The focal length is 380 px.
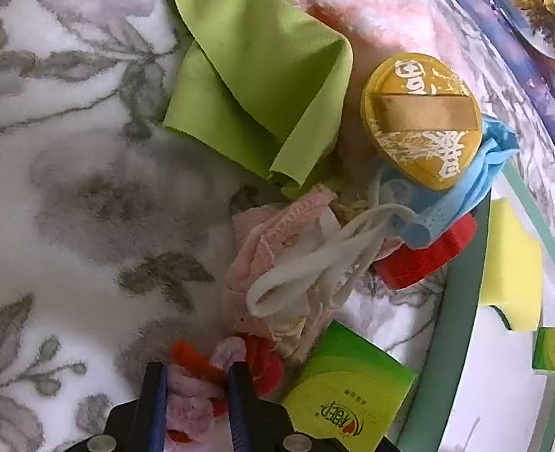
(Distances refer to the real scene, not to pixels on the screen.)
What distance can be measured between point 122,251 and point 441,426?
18.0 centimetres

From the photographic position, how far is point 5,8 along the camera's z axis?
0.382ft

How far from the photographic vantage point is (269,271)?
0.378ft

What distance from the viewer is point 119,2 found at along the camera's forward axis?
14.6 centimetres

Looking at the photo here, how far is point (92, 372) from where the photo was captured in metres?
0.11

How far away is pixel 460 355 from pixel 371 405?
81 millimetres

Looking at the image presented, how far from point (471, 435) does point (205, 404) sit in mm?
231

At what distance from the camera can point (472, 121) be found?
129 mm

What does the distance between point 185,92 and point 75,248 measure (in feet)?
0.25

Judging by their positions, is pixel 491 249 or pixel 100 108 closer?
pixel 100 108

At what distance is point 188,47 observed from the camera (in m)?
0.16

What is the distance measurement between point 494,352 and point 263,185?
0.761 feet

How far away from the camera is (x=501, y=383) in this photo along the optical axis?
0.26 m

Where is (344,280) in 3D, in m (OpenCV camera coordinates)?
(0.024, 0.019, 0.132)

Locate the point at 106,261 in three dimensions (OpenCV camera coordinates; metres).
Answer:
(-0.061, 0.012, 0.124)

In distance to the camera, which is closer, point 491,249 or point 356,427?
point 356,427

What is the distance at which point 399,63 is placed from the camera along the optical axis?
0.12m

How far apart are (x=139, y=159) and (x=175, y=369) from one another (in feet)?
0.26

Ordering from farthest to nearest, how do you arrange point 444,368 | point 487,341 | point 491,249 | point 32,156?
point 487,341 > point 491,249 > point 444,368 > point 32,156

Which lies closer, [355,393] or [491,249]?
[355,393]

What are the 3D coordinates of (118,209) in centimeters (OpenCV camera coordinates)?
(-5.8, -0.7, 12.9)

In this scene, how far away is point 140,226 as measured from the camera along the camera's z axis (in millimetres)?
133

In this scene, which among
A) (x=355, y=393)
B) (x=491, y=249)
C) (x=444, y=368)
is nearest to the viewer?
(x=355, y=393)
